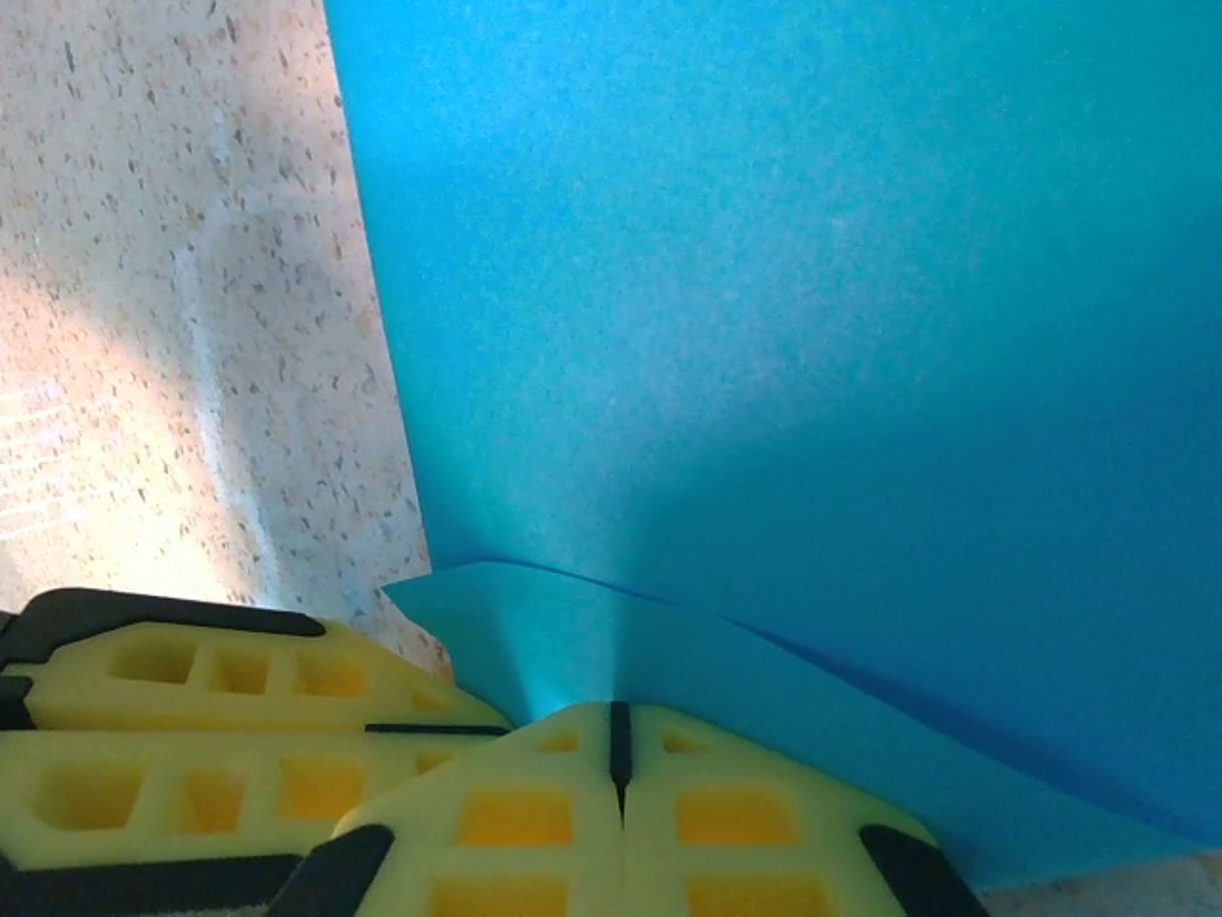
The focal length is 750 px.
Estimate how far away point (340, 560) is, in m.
0.135
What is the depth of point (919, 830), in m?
0.061
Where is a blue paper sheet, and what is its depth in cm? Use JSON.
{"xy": [541, 640], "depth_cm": 10.0}
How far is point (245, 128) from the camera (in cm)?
11.7
